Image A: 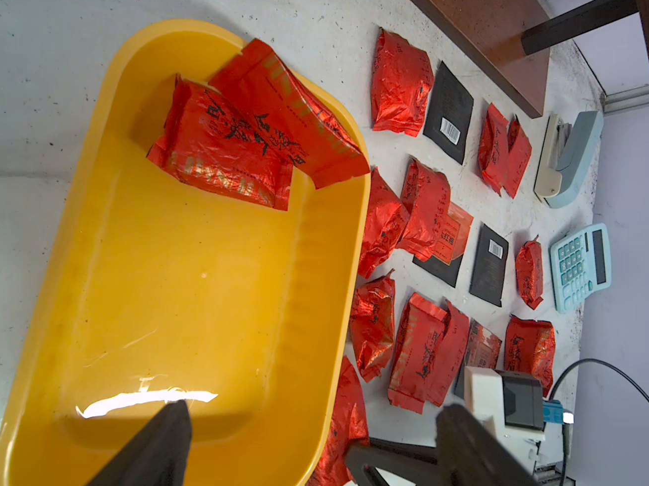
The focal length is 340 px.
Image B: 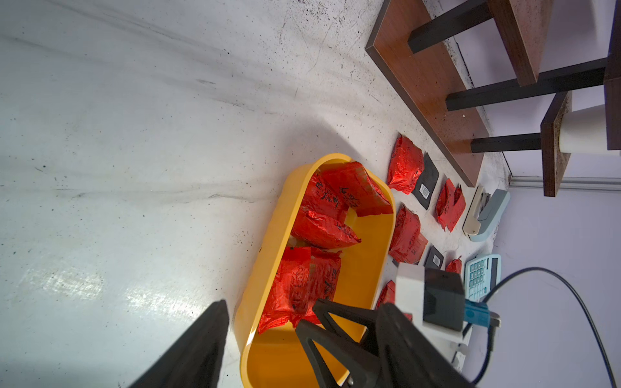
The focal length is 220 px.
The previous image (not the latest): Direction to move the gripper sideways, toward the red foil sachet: left.
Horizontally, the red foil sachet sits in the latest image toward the right.
